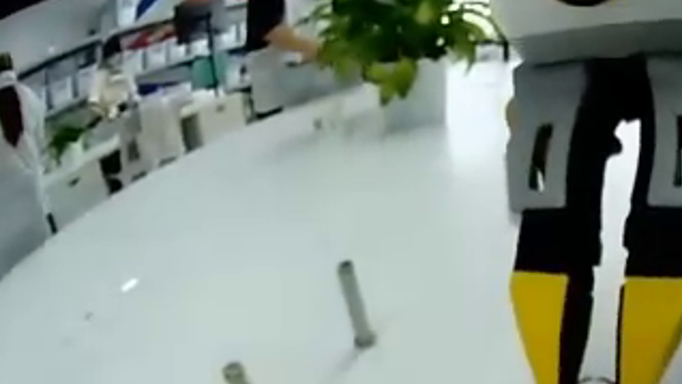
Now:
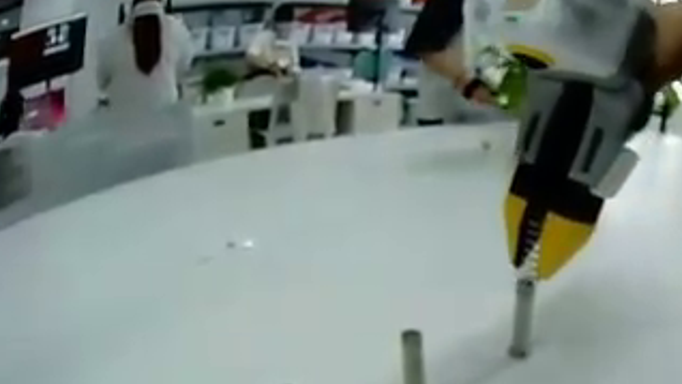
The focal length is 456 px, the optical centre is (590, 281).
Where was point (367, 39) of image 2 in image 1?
[200, 47]
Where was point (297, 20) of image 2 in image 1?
[126, 49]
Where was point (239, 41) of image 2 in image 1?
[77, 90]
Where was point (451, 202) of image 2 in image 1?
[288, 193]
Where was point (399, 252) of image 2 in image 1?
[240, 264]
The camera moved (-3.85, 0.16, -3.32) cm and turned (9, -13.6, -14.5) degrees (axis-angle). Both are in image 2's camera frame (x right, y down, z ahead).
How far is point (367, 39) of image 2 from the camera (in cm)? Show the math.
Same point in image 1: (200, 47)
Lens distortion: too large to triangulate
Depth by eye ≈ 363.4 cm
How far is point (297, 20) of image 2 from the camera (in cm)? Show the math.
Same point in image 1: (126, 49)
Lens distortion: too large to triangulate
Depth by eye ≈ 340.0 cm
